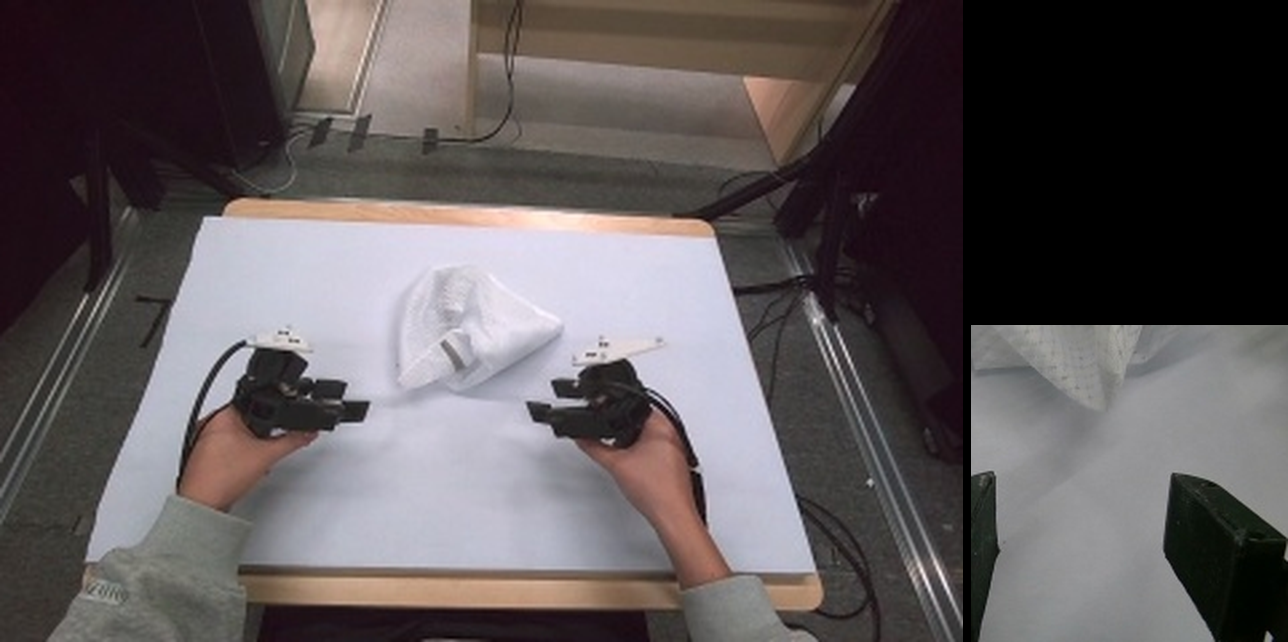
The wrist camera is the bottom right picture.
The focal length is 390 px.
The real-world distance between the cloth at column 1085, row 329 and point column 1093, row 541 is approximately 11.3 cm.
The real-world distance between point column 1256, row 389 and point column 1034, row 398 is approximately 14.9 cm.
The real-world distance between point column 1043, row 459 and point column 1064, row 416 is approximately 2.7 cm.
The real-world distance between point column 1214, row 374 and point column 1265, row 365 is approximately 4.9 cm.
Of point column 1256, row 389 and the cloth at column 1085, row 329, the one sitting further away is point column 1256, row 389.
